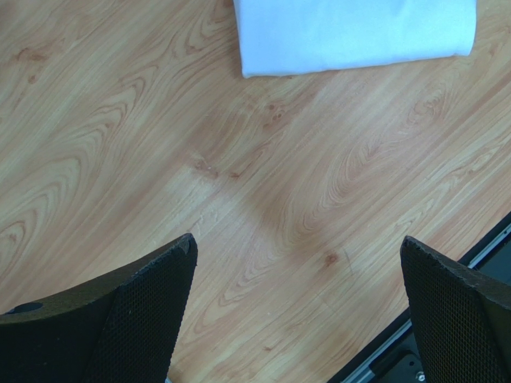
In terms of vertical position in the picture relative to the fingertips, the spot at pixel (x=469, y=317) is further down.
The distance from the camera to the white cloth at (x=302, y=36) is 33.2 cm.
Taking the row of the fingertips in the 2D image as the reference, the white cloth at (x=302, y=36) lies above it.
